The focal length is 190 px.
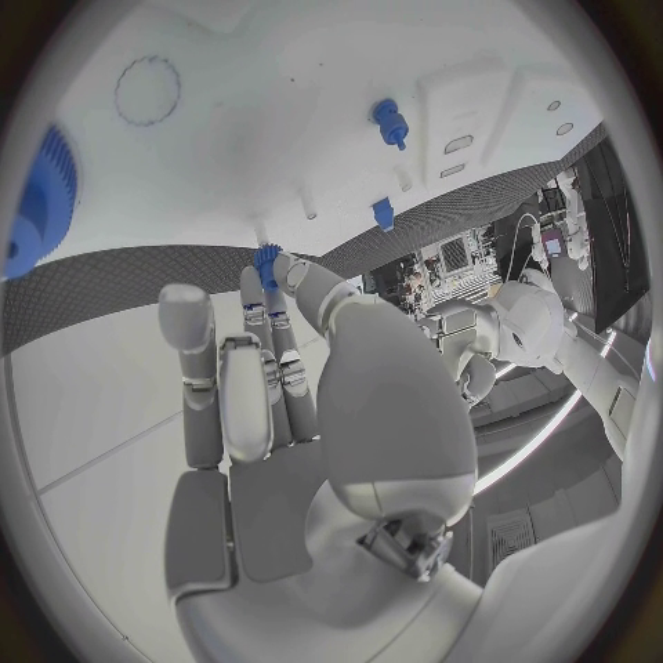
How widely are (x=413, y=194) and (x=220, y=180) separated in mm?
185

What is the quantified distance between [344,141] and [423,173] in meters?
0.092

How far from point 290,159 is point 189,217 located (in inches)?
2.61

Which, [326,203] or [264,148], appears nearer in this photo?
[264,148]

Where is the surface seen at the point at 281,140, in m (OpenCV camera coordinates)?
(-0.021, -0.075, 0.071)

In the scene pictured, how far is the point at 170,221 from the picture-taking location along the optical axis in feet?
0.265

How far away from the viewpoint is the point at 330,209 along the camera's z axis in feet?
0.508

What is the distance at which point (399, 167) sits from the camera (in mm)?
119

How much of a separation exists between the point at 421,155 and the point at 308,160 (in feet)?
0.284

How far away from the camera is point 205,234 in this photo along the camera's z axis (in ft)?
0.362

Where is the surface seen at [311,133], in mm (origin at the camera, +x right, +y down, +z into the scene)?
(-7, -80, 73)

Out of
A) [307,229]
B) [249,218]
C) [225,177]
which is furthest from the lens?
[307,229]

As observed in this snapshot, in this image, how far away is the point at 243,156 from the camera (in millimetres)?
71

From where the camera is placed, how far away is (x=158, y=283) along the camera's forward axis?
0.406 ft

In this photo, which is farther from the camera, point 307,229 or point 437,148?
point 307,229

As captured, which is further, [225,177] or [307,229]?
[307,229]

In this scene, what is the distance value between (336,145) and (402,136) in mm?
37

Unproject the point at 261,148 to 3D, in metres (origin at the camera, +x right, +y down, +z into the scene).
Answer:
(-0.031, -0.071, 0.071)

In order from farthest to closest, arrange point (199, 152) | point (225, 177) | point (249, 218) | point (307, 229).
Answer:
point (307, 229), point (249, 218), point (225, 177), point (199, 152)

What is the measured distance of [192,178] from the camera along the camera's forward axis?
0.216ft

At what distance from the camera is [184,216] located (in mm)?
84

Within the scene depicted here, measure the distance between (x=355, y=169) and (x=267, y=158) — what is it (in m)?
0.064

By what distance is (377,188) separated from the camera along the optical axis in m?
0.144
